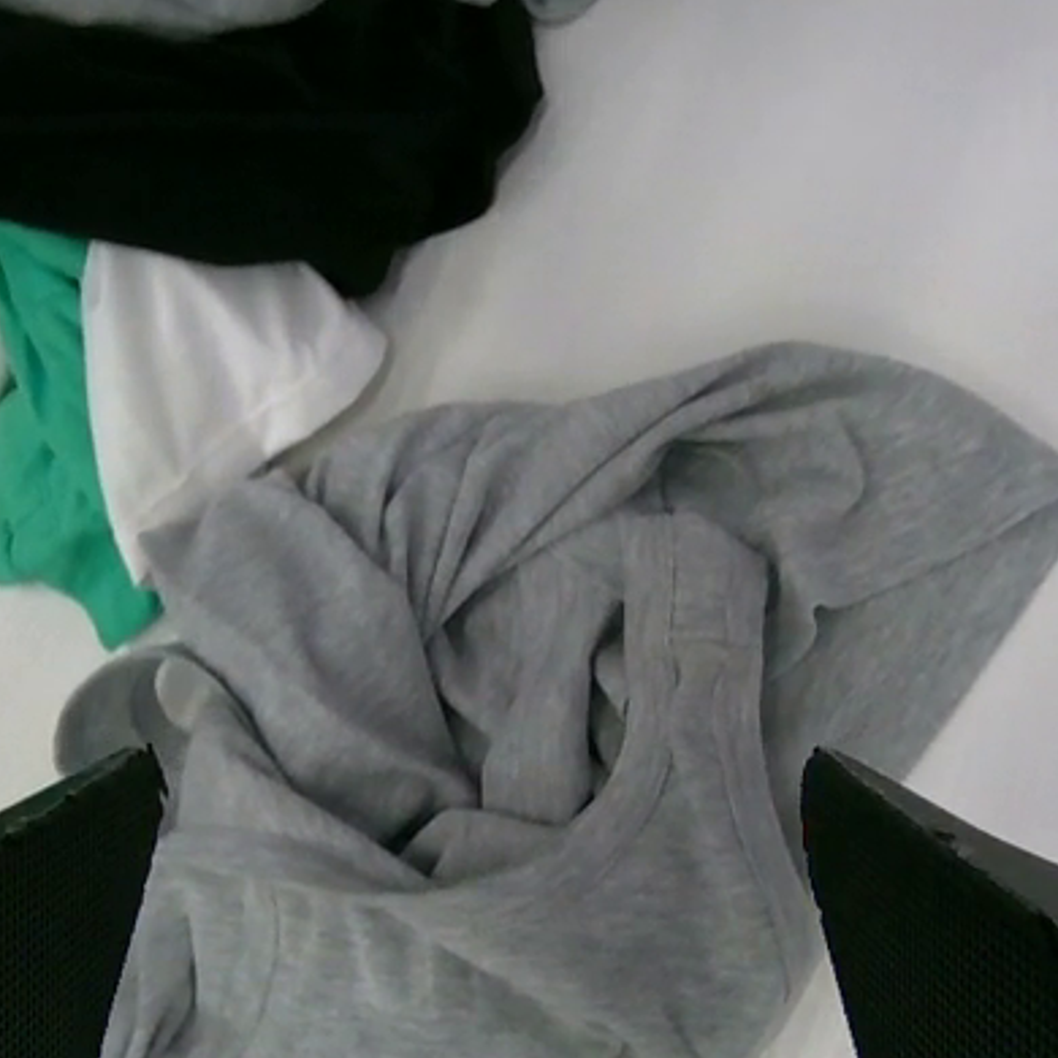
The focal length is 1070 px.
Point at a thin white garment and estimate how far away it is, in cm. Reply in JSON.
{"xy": [218, 367], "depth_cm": 34.1}
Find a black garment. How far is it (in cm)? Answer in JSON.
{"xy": [332, 136], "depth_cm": 33.9}
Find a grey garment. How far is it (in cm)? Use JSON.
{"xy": [503, 682], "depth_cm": 32.9}
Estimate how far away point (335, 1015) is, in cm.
29.7
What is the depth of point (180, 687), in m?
0.334
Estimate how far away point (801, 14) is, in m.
0.357
